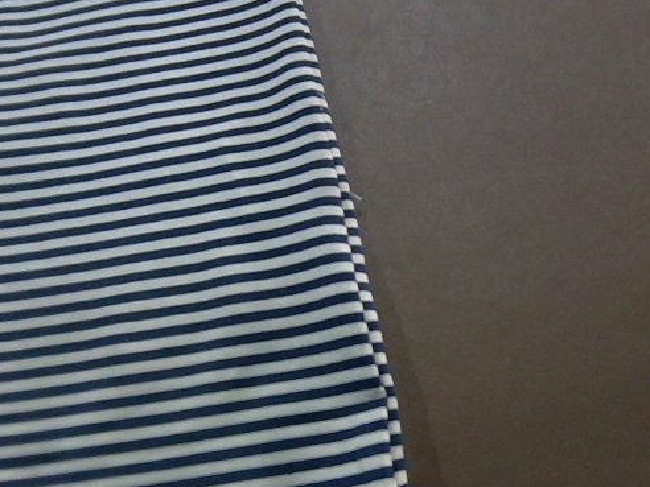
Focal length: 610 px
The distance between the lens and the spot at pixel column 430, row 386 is 7 in.
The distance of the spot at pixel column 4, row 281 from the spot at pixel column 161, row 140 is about 3 in.
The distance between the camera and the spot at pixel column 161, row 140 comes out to 8 in.
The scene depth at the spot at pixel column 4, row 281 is 8 in.
